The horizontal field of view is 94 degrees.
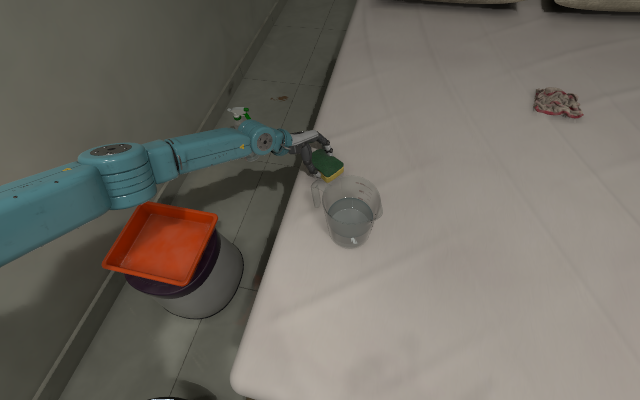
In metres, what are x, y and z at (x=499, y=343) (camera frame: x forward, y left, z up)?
(0.593, -0.353, -0.282)

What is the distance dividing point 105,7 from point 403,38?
101.5cm

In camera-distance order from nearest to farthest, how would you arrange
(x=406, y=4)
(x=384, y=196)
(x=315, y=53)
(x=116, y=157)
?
(x=116, y=157) → (x=384, y=196) → (x=406, y=4) → (x=315, y=53)

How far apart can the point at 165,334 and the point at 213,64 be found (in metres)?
1.252

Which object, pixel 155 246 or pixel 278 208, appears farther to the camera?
pixel 278 208

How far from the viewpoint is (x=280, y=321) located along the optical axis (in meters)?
0.636

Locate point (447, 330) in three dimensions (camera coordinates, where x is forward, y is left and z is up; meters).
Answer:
(0.612, -0.259, -0.265)

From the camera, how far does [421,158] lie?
2.794ft

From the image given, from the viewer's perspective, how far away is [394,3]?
1317 millimetres

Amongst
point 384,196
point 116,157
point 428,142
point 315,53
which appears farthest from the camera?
point 315,53

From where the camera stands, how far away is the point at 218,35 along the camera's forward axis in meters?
1.529

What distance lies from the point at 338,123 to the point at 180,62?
0.821m

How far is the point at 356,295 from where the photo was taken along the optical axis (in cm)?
65.9

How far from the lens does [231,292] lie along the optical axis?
110.7cm

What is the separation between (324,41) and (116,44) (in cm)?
133.8

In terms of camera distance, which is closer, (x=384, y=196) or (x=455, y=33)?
(x=384, y=196)

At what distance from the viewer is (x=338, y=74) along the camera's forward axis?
3.519 ft

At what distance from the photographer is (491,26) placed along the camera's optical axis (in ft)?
3.872

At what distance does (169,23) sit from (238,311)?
1.150 meters

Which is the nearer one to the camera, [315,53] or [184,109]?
[184,109]

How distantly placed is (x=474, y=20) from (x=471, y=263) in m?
1.050

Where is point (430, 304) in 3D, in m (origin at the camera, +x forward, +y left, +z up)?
(0.641, -0.235, -0.222)

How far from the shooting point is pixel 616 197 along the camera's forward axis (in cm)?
74.9
